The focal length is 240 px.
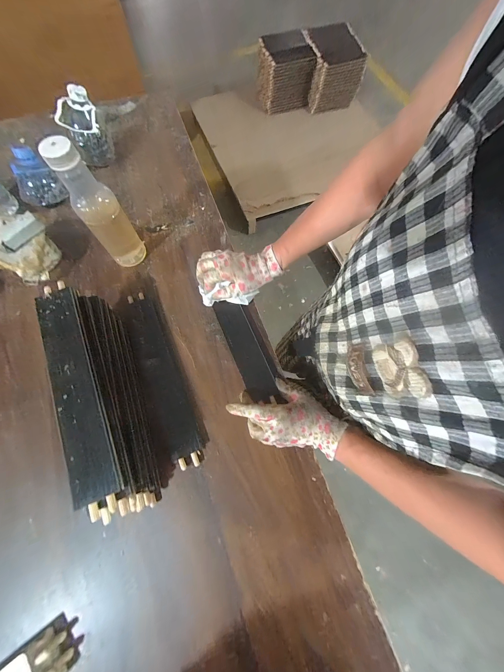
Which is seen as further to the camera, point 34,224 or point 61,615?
point 34,224

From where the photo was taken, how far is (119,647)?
11.69 inches

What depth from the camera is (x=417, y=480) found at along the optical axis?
27.8 centimetres

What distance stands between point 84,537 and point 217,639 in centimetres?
22.0

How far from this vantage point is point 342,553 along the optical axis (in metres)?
0.34

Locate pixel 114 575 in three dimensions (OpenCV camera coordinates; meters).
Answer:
(-0.185, 0.322, 0.324)

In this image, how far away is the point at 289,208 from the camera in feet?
4.62

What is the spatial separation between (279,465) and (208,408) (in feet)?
0.47

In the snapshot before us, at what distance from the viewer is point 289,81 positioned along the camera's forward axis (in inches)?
55.51

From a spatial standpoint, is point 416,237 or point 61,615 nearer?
point 416,237

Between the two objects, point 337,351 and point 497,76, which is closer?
point 497,76

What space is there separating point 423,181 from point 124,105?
0.82 m

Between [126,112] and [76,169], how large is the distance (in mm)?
488

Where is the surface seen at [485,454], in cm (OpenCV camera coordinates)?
(14.9, 7.6, 15.3)

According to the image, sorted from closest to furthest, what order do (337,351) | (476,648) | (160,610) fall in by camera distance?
1. (337,351)
2. (160,610)
3. (476,648)

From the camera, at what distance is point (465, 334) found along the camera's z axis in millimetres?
153

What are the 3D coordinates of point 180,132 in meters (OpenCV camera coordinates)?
(-0.182, -0.519, 0.615)

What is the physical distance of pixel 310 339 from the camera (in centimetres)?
44.7

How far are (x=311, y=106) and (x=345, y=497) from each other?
7.438ft

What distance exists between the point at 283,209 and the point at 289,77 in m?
0.76

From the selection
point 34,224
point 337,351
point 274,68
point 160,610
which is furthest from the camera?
point 274,68

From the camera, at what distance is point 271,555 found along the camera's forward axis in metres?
0.34

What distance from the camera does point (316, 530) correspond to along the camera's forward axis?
1.130 feet
